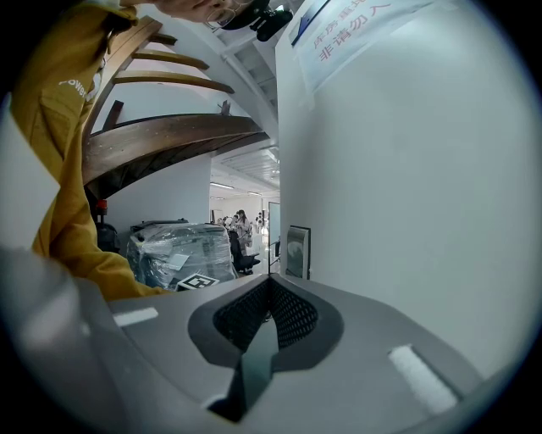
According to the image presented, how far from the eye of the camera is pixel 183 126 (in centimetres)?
59.4

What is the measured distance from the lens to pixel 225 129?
88.3 centimetres

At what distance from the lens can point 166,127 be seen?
508 millimetres

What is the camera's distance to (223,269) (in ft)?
3.025

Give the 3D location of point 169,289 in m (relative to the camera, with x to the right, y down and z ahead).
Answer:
(-0.604, 0.449, 0.570)

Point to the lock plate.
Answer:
[298, 253]

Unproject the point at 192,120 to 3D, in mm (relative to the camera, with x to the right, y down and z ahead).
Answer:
(-510, -602, 638)

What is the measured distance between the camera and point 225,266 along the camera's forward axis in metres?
0.949

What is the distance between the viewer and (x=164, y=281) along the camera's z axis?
22.01 inches

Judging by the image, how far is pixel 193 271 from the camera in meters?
0.696

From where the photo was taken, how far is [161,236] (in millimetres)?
598
